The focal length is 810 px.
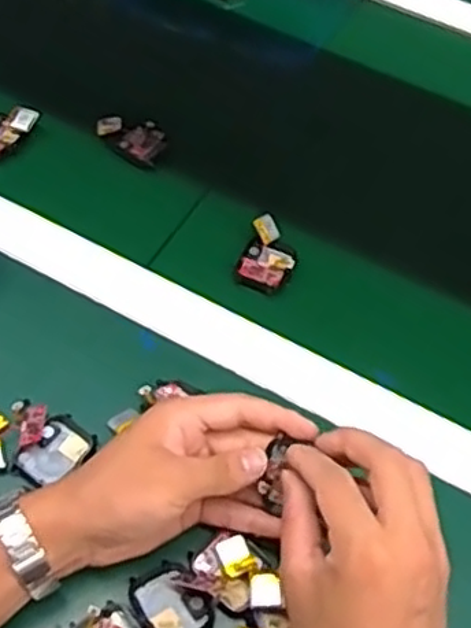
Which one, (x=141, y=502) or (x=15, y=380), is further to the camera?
(x=15, y=380)

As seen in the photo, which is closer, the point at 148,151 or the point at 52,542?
the point at 52,542

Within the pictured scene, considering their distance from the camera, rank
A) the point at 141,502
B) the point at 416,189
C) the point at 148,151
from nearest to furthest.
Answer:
1. the point at 141,502
2. the point at 148,151
3. the point at 416,189

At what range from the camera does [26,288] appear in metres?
0.544

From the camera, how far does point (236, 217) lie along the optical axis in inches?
23.83

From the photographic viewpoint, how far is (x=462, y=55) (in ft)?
2.449

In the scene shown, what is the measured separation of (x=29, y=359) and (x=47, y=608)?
162 mm

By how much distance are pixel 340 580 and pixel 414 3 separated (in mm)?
591

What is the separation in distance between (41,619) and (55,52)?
1225mm

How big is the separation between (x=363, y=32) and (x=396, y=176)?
1.403 ft

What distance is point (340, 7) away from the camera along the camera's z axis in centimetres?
78.0

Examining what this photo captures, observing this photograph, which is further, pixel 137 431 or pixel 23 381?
pixel 23 381

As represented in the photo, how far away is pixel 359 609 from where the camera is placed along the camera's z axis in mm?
361

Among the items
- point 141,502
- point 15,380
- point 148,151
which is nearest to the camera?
point 141,502

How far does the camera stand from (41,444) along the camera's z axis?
491 mm

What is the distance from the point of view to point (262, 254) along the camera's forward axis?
587 millimetres

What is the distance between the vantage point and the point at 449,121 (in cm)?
114.1

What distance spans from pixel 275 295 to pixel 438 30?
34.3 centimetres

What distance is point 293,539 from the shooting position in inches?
15.92

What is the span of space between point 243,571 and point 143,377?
144 mm

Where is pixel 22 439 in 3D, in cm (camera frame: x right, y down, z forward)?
(-13.0, 7.6, 48.9)

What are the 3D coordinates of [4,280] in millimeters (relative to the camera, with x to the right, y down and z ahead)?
(-156, -23, 545)

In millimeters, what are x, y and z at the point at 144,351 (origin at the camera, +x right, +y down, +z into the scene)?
(-60, 25, 534)
